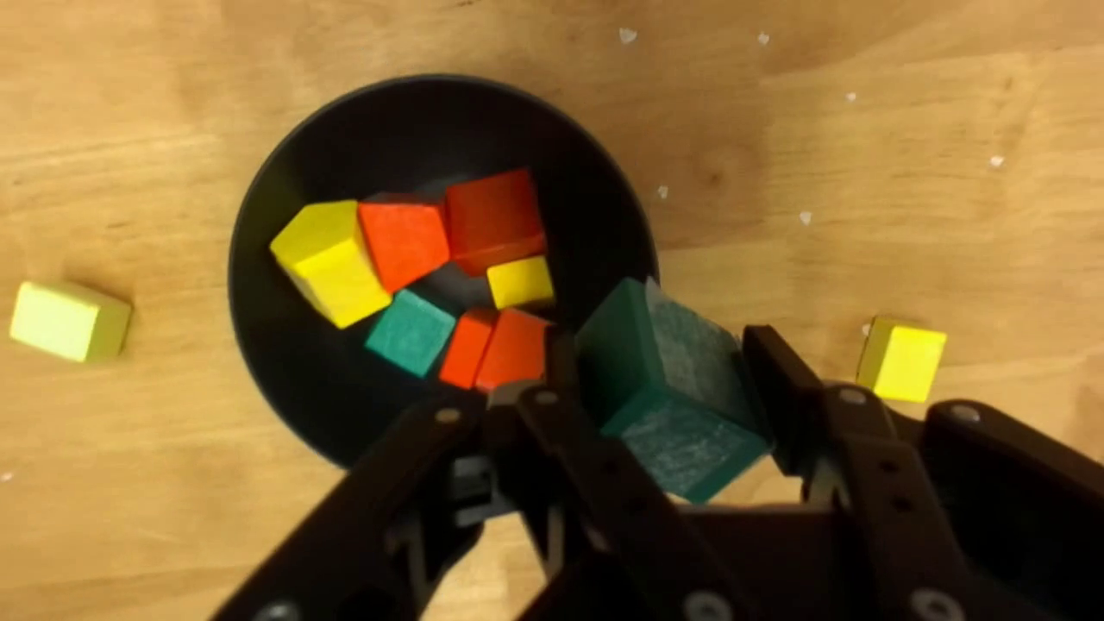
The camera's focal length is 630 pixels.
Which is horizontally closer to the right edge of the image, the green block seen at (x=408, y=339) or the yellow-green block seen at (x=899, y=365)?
The yellow-green block.
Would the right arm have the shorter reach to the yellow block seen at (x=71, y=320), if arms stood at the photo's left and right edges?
No.
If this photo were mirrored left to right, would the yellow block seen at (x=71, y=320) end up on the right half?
Yes.
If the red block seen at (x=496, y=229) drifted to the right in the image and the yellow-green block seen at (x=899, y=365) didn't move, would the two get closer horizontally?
Yes.
